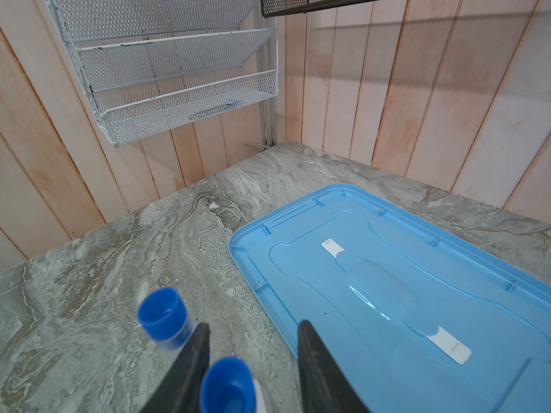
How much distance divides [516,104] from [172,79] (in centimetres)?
53.0

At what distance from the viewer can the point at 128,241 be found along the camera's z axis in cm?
34.9

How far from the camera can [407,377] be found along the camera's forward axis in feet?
0.679

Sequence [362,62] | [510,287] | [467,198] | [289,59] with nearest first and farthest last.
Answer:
[510,287] < [467,198] < [362,62] < [289,59]

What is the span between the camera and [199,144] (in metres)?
0.541

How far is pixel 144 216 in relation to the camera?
0.398m

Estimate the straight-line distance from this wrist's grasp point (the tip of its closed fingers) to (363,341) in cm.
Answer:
17.6

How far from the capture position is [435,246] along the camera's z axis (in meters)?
0.319

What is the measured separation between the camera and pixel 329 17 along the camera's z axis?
0.441m

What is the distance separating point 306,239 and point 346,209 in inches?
3.69

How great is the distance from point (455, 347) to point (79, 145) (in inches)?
22.81

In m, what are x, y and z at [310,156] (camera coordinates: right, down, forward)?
(0.077, -0.110, 0.549)

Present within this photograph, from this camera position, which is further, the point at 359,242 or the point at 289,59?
the point at 289,59

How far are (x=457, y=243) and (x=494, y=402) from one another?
0.528ft

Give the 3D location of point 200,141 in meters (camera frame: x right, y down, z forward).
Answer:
(-0.185, -0.148, 0.541)

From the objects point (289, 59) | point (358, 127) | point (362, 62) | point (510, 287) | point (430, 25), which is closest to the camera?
point (510, 287)

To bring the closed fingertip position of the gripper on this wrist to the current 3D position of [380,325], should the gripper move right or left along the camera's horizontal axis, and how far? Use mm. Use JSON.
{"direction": "right", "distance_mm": 112}

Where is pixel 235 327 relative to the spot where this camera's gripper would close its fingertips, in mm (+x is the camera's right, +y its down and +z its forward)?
(-33, 72, 150)

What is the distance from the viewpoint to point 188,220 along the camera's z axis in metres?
0.385

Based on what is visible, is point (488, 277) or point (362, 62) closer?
point (488, 277)

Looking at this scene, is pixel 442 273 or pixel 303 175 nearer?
pixel 442 273

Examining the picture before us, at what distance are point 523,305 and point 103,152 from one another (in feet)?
2.044

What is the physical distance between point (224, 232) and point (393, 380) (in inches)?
10.10

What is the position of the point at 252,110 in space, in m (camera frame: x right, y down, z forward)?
(-0.065, -0.242, 0.613)

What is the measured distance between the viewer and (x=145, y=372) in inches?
8.32

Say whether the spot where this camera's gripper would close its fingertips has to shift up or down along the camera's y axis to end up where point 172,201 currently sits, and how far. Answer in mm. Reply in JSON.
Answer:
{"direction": "up", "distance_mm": 58}

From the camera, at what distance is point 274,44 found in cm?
52.3
